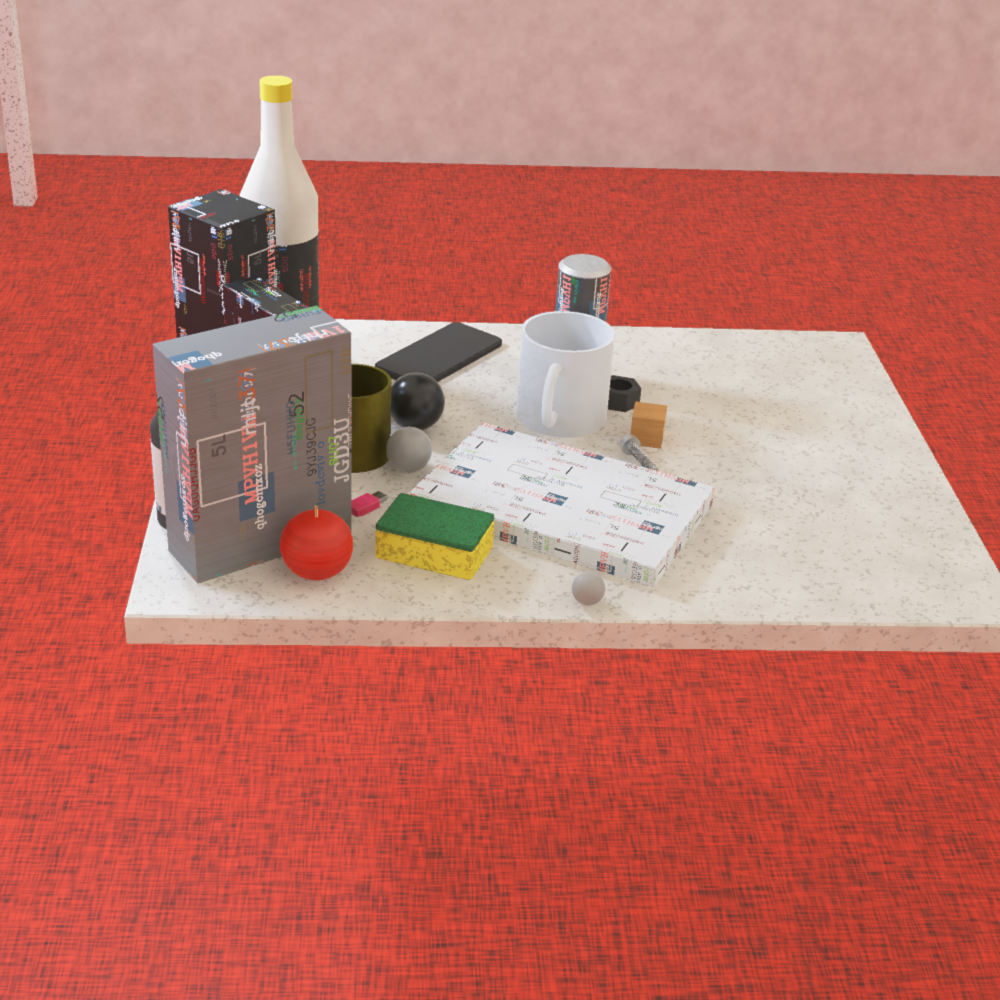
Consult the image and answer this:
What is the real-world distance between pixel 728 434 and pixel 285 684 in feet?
2.853

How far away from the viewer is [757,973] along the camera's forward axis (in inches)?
69.52

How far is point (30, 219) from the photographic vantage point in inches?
138.53

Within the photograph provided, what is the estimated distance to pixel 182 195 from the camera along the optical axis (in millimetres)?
3689

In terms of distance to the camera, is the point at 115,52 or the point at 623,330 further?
the point at 115,52

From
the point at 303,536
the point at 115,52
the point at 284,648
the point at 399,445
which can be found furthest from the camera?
the point at 115,52

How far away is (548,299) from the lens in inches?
129.62

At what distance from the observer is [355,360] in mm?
1644

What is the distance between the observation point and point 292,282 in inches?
60.63

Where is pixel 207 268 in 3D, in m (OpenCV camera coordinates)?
(-0.267, -0.211, 1.418)

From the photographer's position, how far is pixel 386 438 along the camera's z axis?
145.3cm

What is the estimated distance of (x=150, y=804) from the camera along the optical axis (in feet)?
6.388

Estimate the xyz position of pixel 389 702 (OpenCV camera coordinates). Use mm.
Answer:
(-152, 279, 2139)

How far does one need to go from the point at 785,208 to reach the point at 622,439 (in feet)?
8.137

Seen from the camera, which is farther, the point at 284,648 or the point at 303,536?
the point at 284,648

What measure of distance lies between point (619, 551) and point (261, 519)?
0.303m

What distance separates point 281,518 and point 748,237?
2.542 metres
